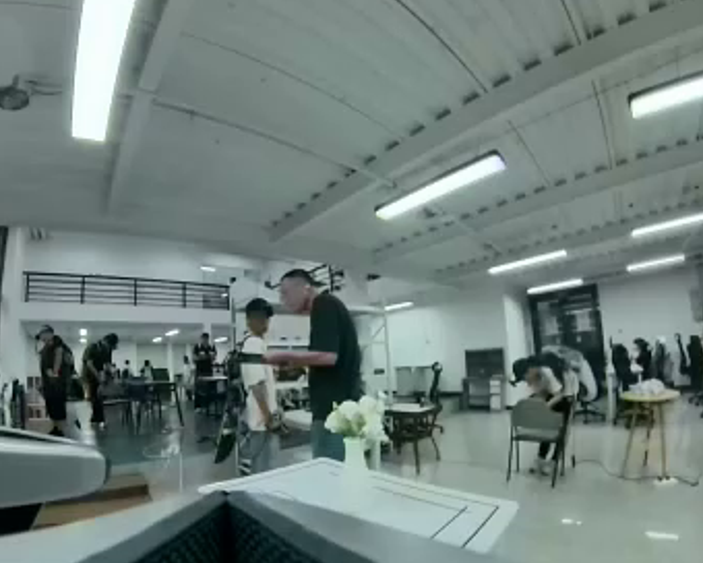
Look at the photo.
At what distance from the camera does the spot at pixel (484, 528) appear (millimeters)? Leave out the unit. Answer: 642
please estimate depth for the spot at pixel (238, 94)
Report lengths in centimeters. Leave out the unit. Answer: 185.3
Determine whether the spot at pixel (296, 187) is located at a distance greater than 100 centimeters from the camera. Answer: Yes.
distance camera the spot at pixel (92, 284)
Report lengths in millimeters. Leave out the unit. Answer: 3665
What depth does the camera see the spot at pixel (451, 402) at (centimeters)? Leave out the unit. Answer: 593.8
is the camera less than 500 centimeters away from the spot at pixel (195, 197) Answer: Yes.
